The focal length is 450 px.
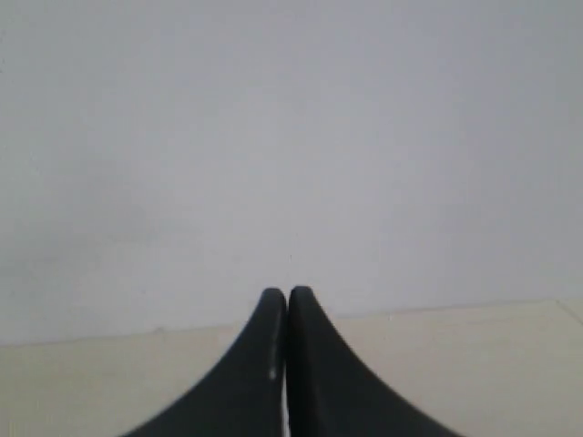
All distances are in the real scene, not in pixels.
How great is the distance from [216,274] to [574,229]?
51.0 cm

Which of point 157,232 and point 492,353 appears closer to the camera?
point 492,353

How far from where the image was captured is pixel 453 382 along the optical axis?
529mm

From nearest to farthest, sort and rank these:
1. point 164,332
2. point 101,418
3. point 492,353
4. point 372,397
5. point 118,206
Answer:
1. point 372,397
2. point 101,418
3. point 492,353
4. point 118,206
5. point 164,332

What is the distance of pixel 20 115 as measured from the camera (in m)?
0.60

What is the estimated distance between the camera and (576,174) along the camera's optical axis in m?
0.60

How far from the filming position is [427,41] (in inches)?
21.29

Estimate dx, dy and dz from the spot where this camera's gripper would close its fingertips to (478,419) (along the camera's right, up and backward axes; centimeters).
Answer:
(19.6, -19.6, -35.0)

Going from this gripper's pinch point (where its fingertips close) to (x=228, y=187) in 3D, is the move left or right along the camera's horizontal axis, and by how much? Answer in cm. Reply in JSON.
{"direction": "left", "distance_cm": 8.5}

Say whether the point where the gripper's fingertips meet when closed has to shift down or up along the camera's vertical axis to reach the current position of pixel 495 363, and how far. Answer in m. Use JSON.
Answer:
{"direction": "down", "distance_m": 0.171}

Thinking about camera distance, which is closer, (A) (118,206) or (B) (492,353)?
(B) (492,353)

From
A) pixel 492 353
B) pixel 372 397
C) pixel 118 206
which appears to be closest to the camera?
pixel 372 397

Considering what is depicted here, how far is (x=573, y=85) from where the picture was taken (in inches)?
21.92

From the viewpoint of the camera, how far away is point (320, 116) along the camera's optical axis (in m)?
0.58

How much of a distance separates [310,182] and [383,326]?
24.2 cm

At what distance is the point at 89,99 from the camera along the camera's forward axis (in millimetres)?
588

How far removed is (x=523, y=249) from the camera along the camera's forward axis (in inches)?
25.30

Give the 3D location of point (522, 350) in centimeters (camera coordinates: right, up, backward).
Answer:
(29.6, -19.3, -57.6)

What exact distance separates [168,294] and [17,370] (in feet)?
0.73

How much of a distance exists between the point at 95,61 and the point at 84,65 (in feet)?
0.05

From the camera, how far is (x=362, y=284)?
0.67m

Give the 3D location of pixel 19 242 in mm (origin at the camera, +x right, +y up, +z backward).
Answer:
(-387, -62, -649)

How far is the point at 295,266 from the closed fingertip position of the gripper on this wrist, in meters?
0.54

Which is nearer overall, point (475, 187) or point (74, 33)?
point (74, 33)

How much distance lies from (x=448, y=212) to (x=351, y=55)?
10.02 inches

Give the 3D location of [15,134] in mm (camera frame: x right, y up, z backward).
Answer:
(-366, 86, -604)

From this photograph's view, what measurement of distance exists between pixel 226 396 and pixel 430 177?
578mm
